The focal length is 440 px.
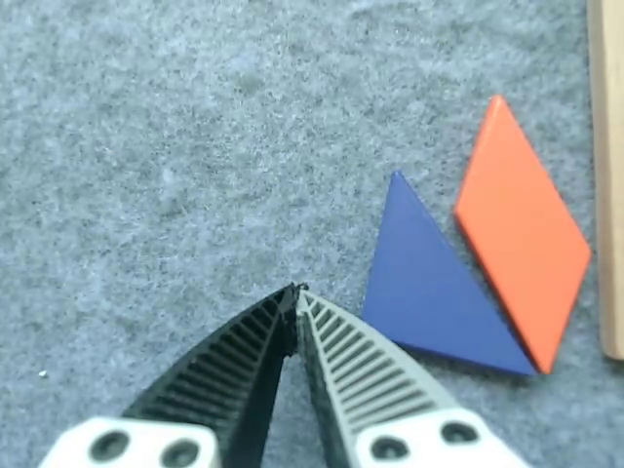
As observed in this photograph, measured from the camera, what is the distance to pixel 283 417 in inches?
5.13

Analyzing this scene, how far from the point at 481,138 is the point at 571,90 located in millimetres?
31

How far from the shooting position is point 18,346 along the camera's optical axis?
0.474 feet

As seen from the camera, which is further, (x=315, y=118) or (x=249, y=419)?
(x=315, y=118)

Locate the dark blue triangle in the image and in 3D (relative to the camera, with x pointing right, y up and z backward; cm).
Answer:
(429,287), at (3.1, -1.4, -11.7)

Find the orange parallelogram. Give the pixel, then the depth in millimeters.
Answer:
[522,235], 115 millimeters

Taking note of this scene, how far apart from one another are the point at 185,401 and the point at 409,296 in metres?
0.062

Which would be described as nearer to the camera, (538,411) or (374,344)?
(374,344)

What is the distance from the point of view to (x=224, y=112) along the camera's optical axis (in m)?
0.138

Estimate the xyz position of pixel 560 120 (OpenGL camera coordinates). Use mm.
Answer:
(69, 32, -123)

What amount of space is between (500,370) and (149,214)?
4.47 inches

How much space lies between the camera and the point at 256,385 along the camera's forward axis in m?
0.092

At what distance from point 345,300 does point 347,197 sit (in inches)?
1.20

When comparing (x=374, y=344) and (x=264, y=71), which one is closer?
(x=374, y=344)

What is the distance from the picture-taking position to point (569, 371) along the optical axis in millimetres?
119

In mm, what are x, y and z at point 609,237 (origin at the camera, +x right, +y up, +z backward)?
(76, -1, -113)

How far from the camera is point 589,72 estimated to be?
0.403ft

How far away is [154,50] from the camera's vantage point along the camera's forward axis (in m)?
0.142

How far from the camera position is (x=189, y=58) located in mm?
140
